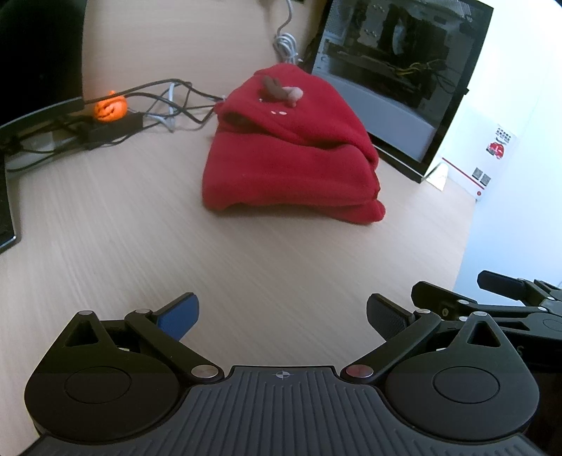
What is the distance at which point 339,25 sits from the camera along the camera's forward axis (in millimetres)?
425

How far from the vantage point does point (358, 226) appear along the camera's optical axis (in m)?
0.314

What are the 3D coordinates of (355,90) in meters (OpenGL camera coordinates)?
(0.161, 0.311, -0.485)

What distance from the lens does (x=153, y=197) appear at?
10.48 inches

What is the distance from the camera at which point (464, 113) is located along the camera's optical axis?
0.472m

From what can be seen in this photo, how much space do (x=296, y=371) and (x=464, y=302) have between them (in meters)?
0.112

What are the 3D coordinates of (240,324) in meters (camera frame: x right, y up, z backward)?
(-0.030, -0.068, -0.190)

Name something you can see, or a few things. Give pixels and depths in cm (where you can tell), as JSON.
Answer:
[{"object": "red fleece garment", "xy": [291, 157], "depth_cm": 27.9}, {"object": "light wooden counter", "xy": [123, 246], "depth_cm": 21.1}, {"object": "dark monitor", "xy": [39, 52]}]

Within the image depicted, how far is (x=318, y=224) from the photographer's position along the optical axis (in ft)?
0.972

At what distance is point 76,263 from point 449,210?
0.572 m

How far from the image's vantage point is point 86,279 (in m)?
0.177

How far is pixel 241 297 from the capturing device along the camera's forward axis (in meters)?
0.207

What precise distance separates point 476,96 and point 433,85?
0.207 meters

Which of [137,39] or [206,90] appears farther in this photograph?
[206,90]

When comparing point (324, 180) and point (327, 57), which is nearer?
point (324, 180)

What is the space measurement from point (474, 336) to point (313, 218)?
0.238 metres

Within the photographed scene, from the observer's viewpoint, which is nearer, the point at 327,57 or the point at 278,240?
the point at 278,240

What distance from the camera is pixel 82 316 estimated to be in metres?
0.074
